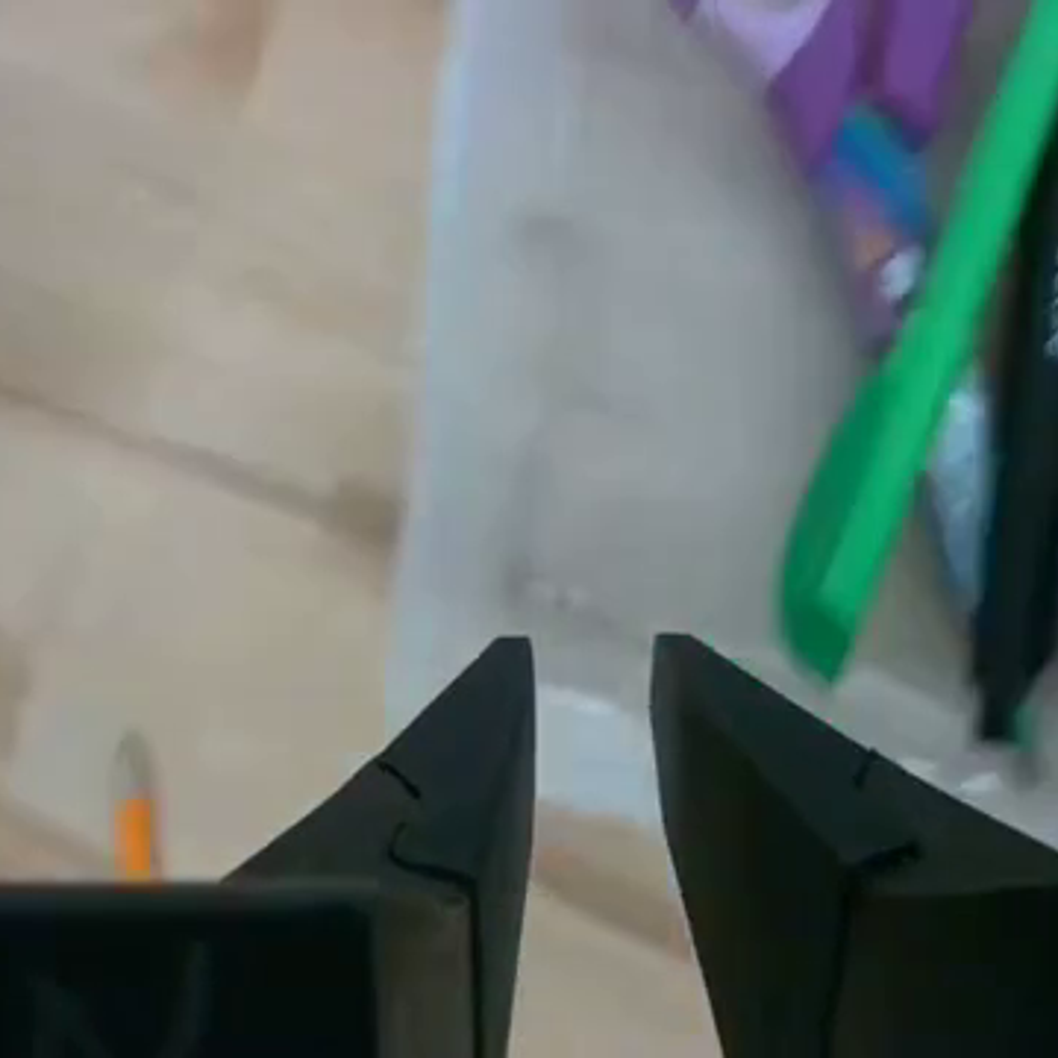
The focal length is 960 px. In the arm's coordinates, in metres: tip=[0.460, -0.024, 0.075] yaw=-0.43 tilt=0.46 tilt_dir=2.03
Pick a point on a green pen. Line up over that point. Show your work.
Green pen: at (924, 351)
Going straight down, the gripper lands at: (722, 593)
Error right in the picture ≈ 0.034 m
Error up in the picture ≈ 0.044 m
Picture right, in the arm's axes = (cos(yaw), sin(yaw)) = (cos(-0.43), sin(-0.43)) = (0.909, -0.417)
Picture up, in the arm's axes = (-sin(yaw), cos(yaw)) = (0.417, 0.909)
Move = error right × picture right + error up × picture up = 0.034 × (0.909, -0.417) + 0.044 × (0.417, 0.909) = (0.049, 0.026) m
Target = tip + move = (0.460, -0.024) + (0.049, 0.026) = (0.509, 0.002) m
Length of the move = √(0.049² + 0.026²) = 0.055 m
Lined up already (within 0.02 m)? 0.055 ≥ 0.02, so no
